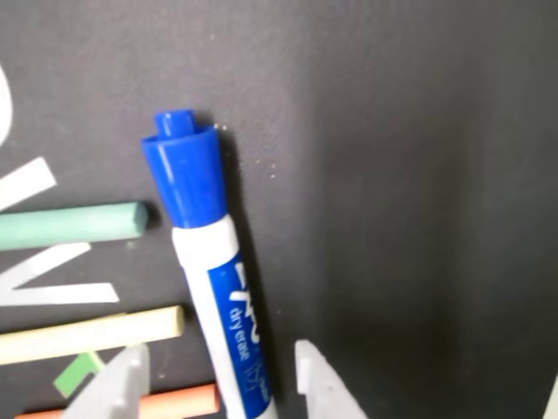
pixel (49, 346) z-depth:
9.6 cm
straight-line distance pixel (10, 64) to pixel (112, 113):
2.6 cm
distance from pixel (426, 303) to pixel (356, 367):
4.0 cm
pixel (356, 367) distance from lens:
12.7 cm
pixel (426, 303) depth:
11.7 cm
